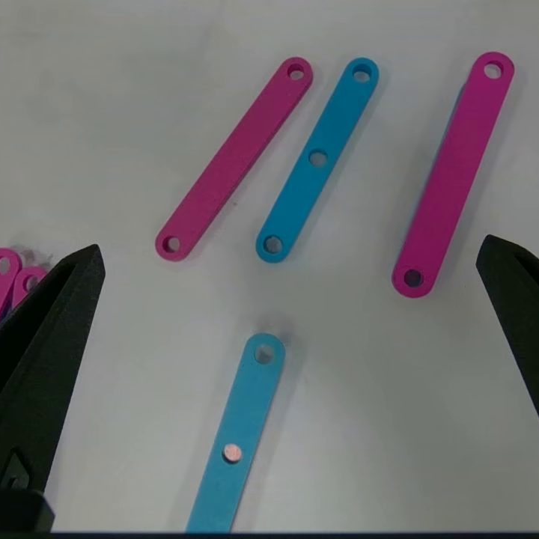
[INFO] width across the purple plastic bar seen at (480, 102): 0.020 m
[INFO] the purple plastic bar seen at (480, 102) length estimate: 0.130 m
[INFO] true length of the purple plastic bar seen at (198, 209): 0.128 m
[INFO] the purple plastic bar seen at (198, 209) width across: 0.020 m
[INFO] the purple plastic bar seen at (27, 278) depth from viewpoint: 0.254 m
